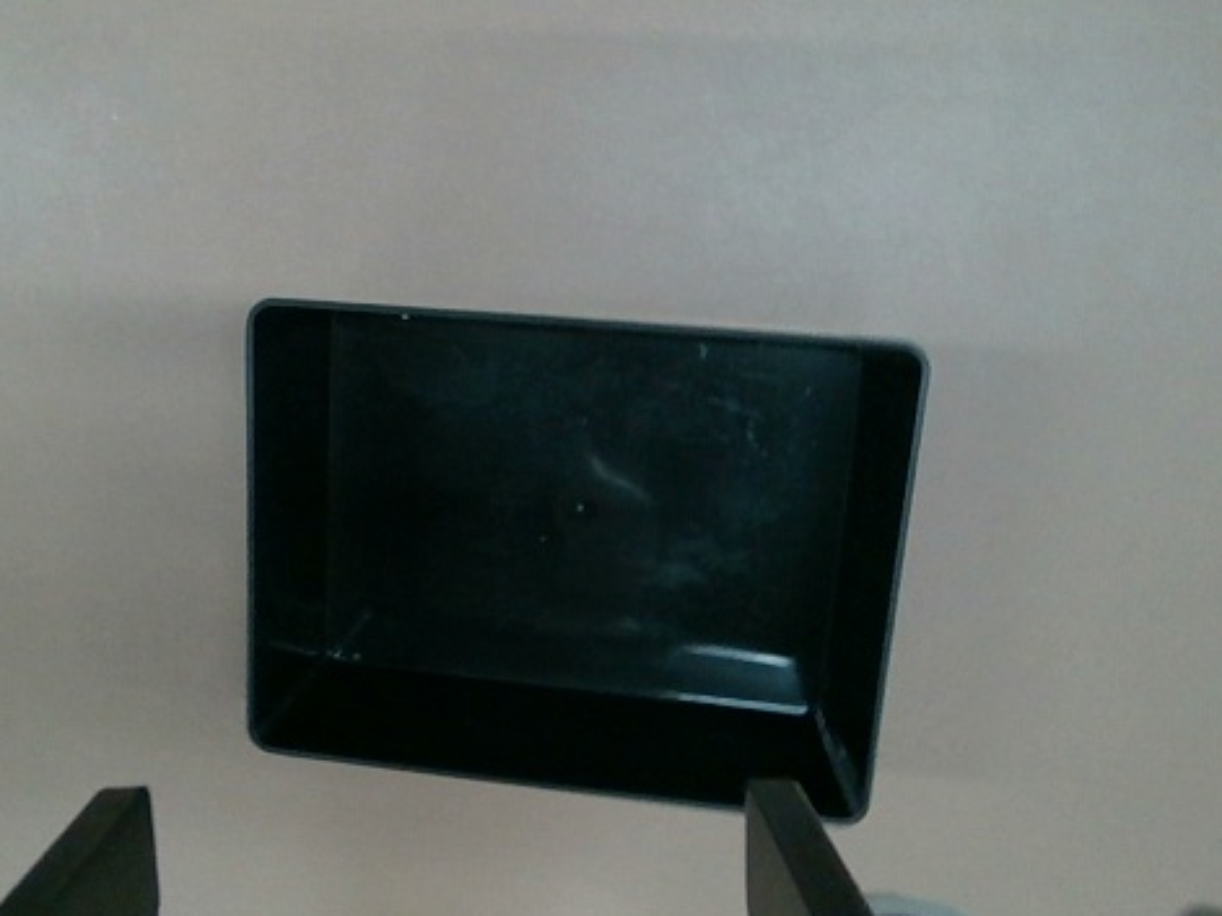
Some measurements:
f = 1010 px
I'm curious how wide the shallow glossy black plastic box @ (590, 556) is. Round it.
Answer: Roughly 0.33 m.
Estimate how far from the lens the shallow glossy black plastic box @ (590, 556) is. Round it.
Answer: Roughly 0.60 m.
